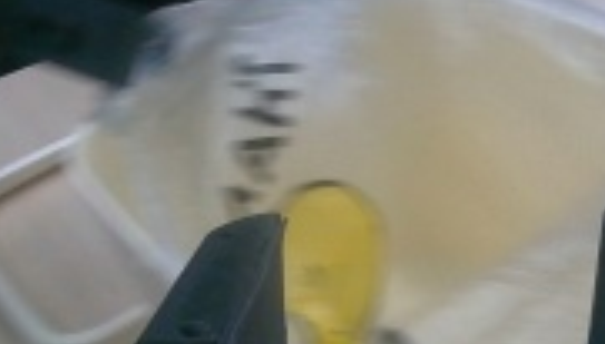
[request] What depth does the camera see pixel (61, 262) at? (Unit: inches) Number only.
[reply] 15.5
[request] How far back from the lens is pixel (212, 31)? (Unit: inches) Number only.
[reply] 9.9
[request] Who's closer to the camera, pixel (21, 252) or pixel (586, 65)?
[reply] pixel (586, 65)
